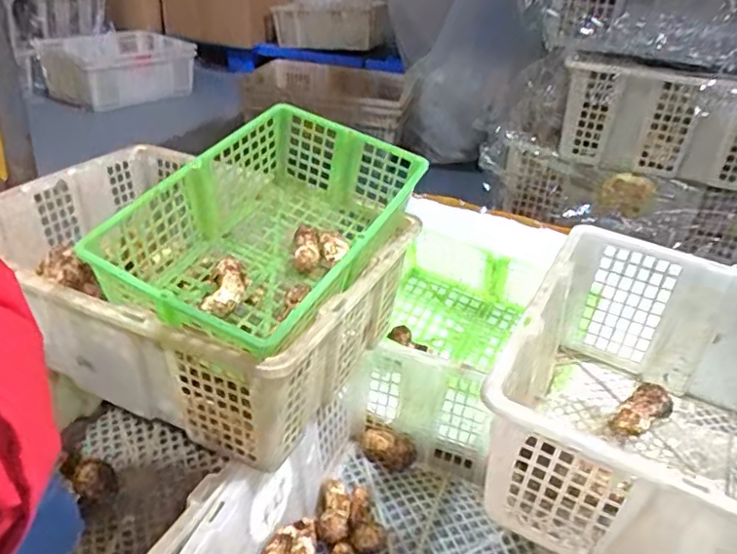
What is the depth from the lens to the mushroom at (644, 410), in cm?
65.6
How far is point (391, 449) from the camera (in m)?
0.80
